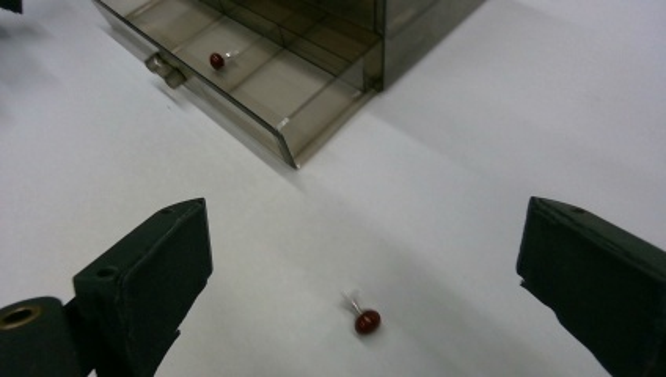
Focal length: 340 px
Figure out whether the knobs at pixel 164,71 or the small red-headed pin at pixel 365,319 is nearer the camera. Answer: The small red-headed pin.
